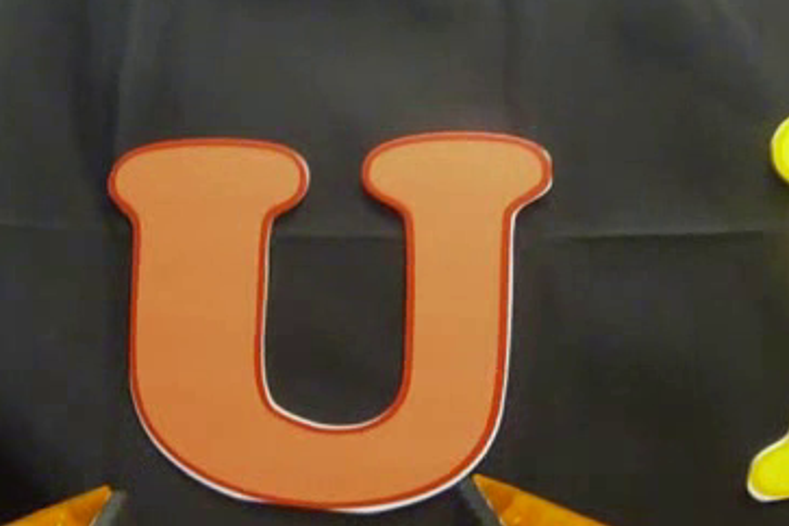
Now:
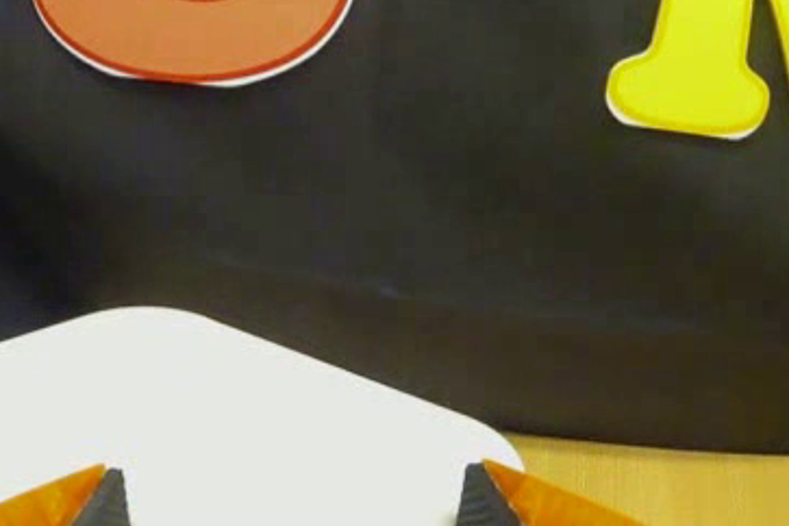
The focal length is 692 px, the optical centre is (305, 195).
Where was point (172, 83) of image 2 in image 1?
[303, 508]
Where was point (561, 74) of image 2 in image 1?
[700, 464]
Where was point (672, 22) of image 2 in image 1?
out of view
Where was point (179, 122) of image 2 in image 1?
out of view
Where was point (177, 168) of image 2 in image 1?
out of view
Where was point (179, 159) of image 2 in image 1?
out of view
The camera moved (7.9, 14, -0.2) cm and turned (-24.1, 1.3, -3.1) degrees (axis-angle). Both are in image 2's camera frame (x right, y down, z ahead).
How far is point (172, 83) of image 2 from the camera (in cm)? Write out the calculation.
Same point in image 1: (303, 508)
Lens distortion: too large to triangulate
Depth ≈ 49.7 cm
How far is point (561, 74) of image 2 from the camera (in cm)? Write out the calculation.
Same point in image 1: (700, 464)
Lens distortion: too large to triangulate
Depth ≈ 42.3 cm
